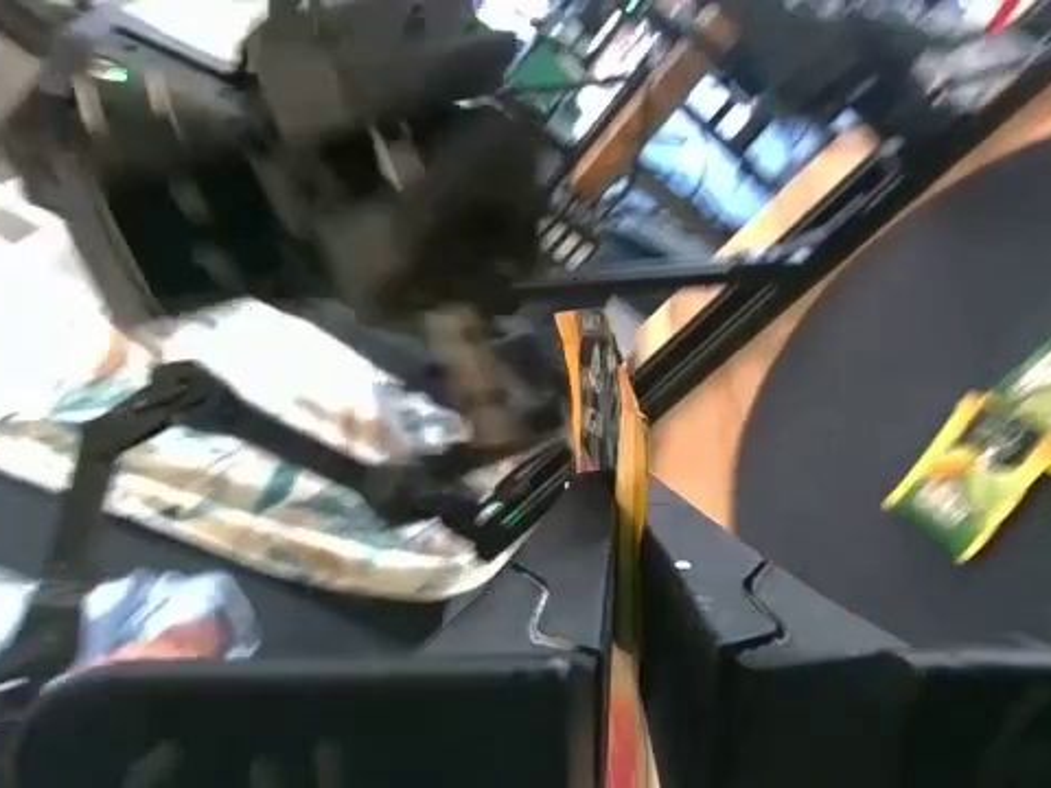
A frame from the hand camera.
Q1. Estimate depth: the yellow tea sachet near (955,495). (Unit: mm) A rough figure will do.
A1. 374 millimetres

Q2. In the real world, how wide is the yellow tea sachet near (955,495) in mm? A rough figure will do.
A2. 74 millimetres

